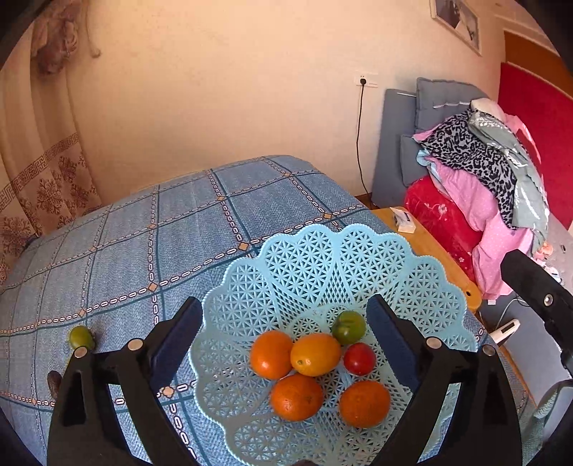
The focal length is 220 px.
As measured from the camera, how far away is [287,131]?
1067mm

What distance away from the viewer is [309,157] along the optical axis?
1.213 metres

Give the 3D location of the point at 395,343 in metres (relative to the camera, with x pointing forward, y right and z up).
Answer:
(0.078, 0.048, -0.045)

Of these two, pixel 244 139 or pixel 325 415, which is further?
pixel 244 139

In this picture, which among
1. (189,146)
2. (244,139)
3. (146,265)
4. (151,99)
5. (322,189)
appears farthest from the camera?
(244,139)

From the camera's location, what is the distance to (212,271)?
244 mm

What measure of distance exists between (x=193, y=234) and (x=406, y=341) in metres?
0.292

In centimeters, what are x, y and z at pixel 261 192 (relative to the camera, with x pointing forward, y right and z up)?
(35.4, -3.6, 7.2)

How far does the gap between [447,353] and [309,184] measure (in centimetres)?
34.6

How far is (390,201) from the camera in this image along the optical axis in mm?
1402

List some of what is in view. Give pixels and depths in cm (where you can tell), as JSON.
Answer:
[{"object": "light-blue lattice basket", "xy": [304, 251], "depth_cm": 21.4}, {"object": "curtain", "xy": [43, 161]}, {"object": "green fruit", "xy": [348, 327], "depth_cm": 16.2}, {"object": "red tomato", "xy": [359, 358], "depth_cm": 14.2}, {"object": "dark fruit", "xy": [54, 382]}, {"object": "blue checked tablecloth", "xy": [179, 233], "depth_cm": 30.1}]

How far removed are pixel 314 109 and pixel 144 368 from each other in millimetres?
1238

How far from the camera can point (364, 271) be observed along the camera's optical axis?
0.207 meters

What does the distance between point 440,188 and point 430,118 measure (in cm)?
46.9

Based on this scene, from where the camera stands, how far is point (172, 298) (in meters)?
0.222

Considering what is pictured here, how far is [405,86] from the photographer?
1.073 metres

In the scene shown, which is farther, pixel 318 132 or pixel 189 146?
pixel 318 132

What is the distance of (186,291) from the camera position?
8.90 inches
